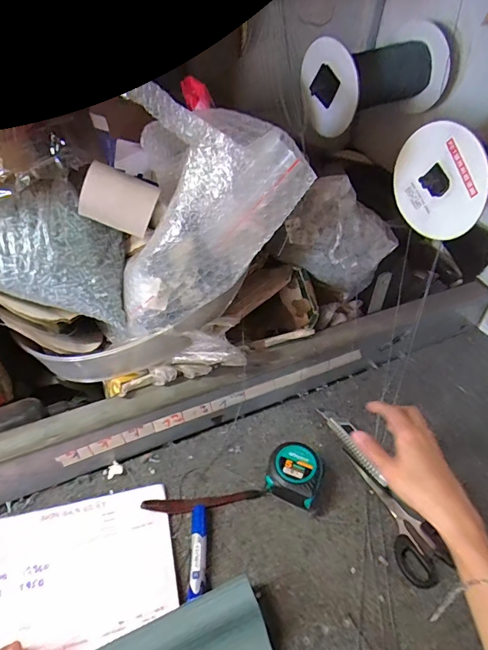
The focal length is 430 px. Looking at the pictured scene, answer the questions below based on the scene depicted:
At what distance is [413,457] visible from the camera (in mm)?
396

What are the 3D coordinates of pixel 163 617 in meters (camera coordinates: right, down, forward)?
(-0.074, 0.269, 0.394)

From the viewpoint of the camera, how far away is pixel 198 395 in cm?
53.3

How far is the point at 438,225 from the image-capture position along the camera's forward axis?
0.55m

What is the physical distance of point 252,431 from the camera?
23.06 inches

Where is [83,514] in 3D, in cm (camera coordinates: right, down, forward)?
(-18.3, 21.6, 48.8)

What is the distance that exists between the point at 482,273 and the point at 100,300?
2.119 feet

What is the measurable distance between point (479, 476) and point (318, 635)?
283mm

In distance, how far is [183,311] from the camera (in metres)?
0.48

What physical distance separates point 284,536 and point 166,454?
177mm

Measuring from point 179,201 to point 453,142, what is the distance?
32.2 centimetres

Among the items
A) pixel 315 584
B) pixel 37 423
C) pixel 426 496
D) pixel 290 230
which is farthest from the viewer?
pixel 290 230

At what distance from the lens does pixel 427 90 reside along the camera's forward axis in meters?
0.75

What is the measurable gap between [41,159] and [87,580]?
0.43 metres

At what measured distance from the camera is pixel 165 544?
0.46 m

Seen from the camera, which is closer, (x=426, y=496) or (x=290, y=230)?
(x=426, y=496)

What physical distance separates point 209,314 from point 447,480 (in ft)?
0.99

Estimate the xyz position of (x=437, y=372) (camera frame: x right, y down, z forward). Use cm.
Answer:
(30.9, 7.5, 68.4)

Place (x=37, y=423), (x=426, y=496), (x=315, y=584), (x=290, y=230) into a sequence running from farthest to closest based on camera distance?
(x=290, y=230) → (x=37, y=423) → (x=315, y=584) → (x=426, y=496)

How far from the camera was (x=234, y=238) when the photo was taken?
439 mm

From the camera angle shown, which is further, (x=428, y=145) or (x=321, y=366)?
(x=321, y=366)

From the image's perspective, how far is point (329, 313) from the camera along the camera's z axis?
62.8cm

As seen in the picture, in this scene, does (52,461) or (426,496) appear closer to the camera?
(426,496)
